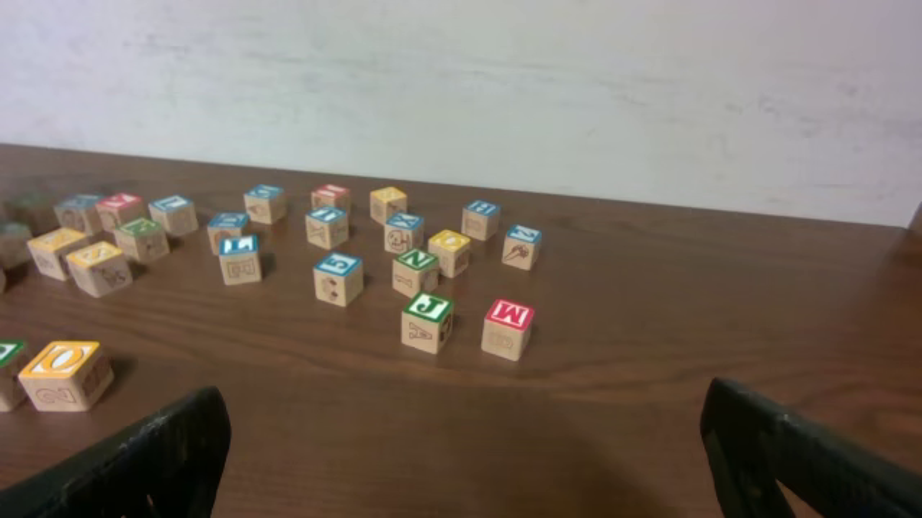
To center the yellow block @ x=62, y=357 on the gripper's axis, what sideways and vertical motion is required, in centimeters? 23.8 centimeters left / 10.0 centimeters down.
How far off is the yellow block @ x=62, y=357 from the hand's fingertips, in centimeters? 30.1 centimeters.
